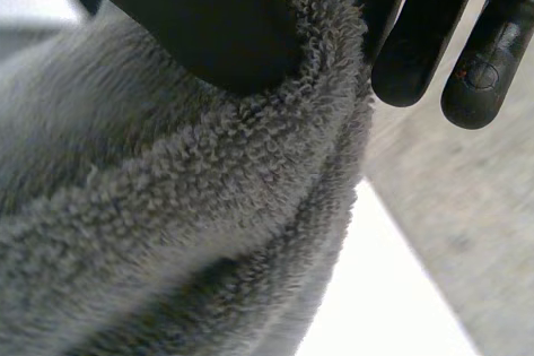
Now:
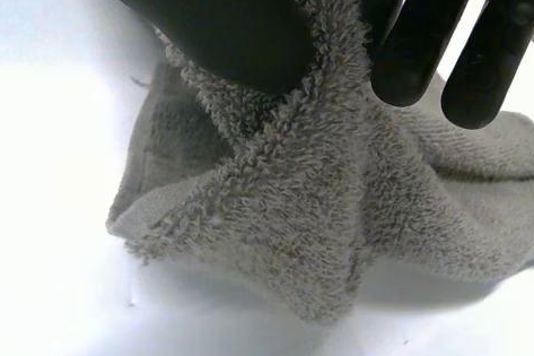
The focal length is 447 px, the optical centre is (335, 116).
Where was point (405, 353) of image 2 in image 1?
out of view
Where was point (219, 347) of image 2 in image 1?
out of view
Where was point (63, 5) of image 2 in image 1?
out of view
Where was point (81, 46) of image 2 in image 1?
out of view
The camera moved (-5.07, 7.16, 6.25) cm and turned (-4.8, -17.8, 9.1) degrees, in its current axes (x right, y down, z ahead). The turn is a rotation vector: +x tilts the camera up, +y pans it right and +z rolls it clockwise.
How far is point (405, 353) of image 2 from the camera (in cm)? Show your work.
Same point in image 1: out of view, so can't triangulate
Depth: about 21.2 cm
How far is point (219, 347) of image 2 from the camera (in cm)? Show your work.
Same point in image 1: out of view, so can't triangulate
Depth: about 18.7 cm
